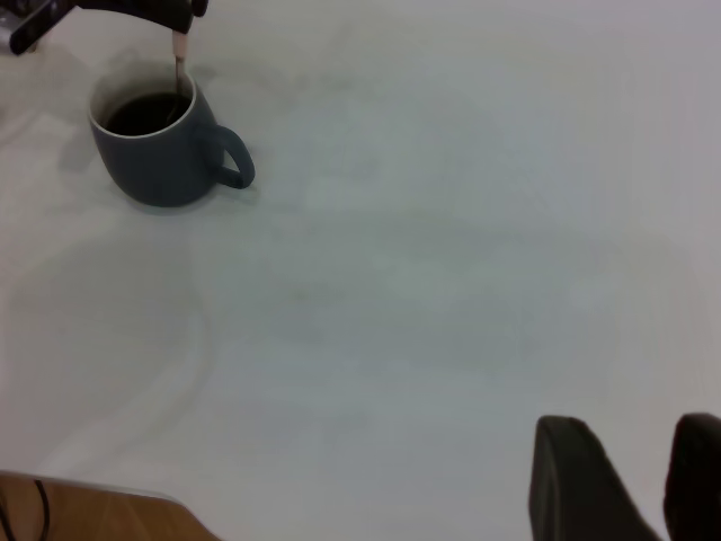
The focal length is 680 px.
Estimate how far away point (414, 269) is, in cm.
55.5
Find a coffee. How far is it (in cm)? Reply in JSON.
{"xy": [151, 113], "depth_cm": 56.7}
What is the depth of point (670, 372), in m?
0.51
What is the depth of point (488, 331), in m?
0.53
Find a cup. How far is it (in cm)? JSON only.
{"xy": [169, 166], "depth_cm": 53.8}
